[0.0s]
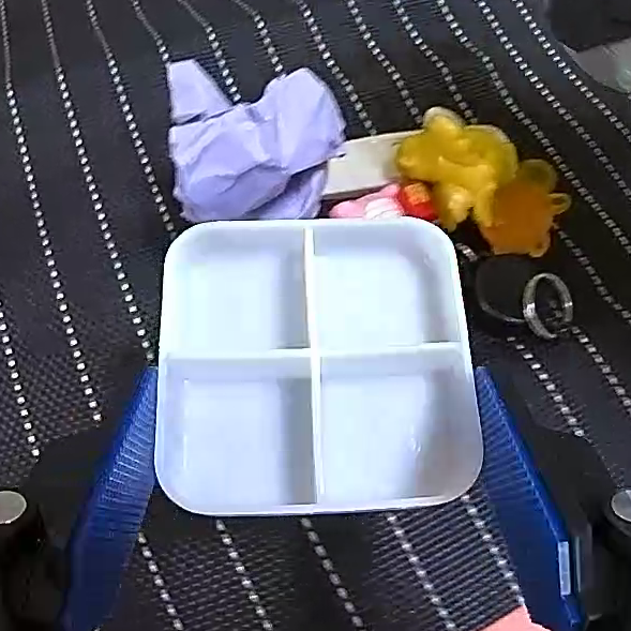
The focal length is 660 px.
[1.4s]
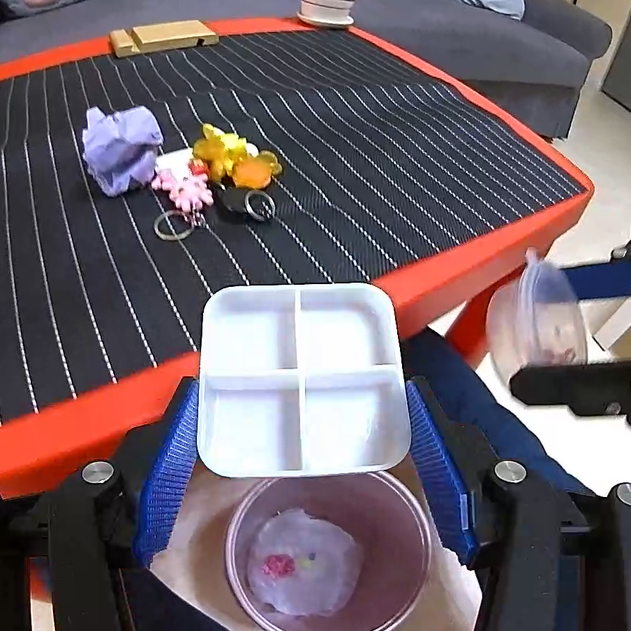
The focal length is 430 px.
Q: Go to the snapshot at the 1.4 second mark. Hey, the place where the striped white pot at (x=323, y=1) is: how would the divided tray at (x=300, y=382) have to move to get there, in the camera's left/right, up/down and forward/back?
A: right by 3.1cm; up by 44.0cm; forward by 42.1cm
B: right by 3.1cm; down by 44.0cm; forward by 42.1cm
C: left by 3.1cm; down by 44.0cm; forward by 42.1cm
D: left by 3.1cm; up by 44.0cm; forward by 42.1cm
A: A
